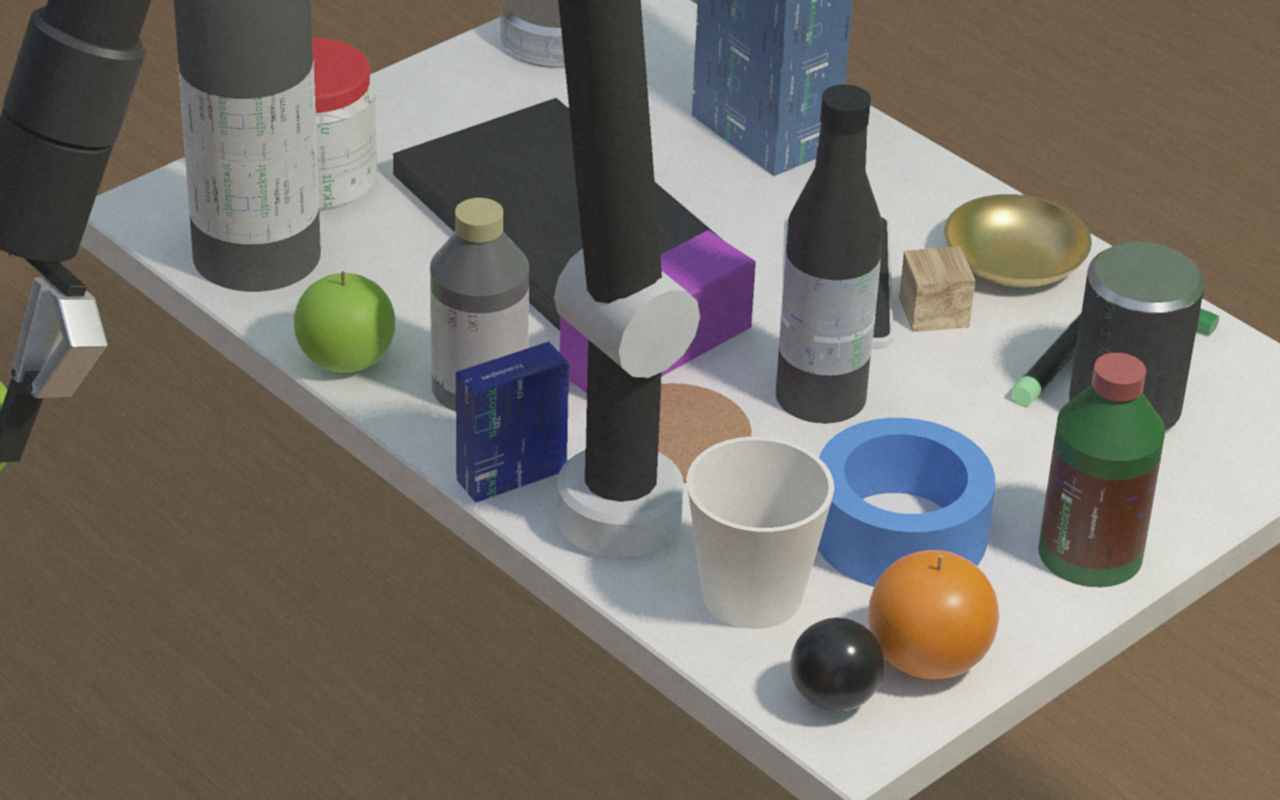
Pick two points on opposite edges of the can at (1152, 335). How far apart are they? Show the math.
Actual size ≈ 7.3 cm
Endpoints: (1080, 323), (1194, 343)
Size in pixels = sqrt((1194 - 1080)^2 + (343 - 323)^2) = 116 px
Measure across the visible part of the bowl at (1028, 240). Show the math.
Actual size ≈ 10.0 cm
Endpoints: (946, 240), (1091, 240)
Size in pixels = 1091 - 946 = 145 px
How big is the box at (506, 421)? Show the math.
Actual size ≈ 7.2 cm
Endpoints: (456, 422), (567, 421)
Size in pixels = sqrt((567 - 456)^2 + (422 - 421)^2) = 111 px
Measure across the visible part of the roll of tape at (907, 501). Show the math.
Actual size ≈ 9.8 cm
Endpoints: (831, 501), (992, 503)
Size in pixels = sqrt((992 - 831)^2 + (503 - 501)^2) = 161 px
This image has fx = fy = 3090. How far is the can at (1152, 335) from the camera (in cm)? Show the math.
Distance from the camera = focal length * actual size / size in pixels = 3090 * 7.3 / 116 = 194.5 cm
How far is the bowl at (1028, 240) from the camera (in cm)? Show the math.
Distance from the camera = focal length * actual size / size in pixels = 3090 * 10.0 / 145 = 213.1 cm
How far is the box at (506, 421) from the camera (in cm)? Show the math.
Distance from the camera = focal length * actual size / size in pixels = 3090 * 7.2 / 111 = 200.4 cm
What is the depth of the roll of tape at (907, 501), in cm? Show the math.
Distance from the camera = focal length * actual size / size in pixels = 3090 * 9.8 / 161 = 188.1 cm
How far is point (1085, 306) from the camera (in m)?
1.965
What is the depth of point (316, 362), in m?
2.009
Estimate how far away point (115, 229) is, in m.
2.145
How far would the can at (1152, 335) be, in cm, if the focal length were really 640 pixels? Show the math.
Distance from the camera = focal length * actual size / size in pixels = 640 * 7.3 / 116 = 40.3 cm
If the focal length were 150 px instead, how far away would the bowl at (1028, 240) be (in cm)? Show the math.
Distance from the camera = focal length * actual size / size in pixels = 150 * 10.0 / 145 = 10.3 cm
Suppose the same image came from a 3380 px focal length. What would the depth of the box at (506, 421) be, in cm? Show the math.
Distance from the camera = focal length * actual size / size in pixels = 3380 * 7.2 / 111 = 219.2 cm
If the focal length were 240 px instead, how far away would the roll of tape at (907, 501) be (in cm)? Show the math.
Distance from the camera = focal length * actual size / size in pixels = 240 * 9.8 / 161 = 14.6 cm
